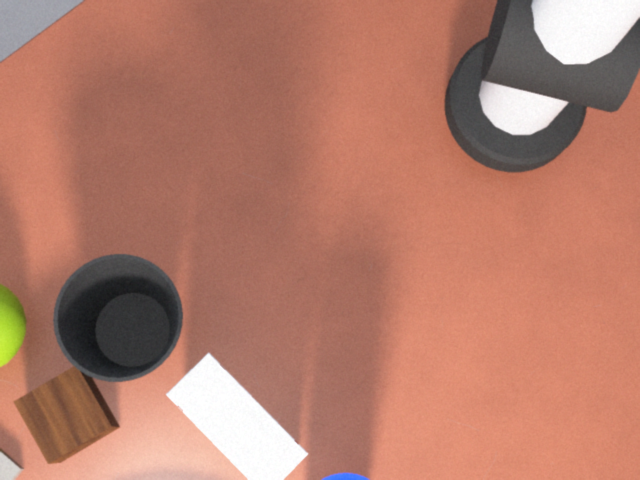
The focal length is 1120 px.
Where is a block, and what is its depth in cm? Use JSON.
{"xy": [66, 415], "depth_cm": 82.6}
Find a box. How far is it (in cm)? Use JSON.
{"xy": [236, 422], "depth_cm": 70.5}
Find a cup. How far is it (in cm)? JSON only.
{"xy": [118, 318], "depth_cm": 88.9}
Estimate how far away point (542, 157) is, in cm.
89.8
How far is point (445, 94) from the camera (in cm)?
93.3
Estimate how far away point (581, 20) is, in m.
0.68
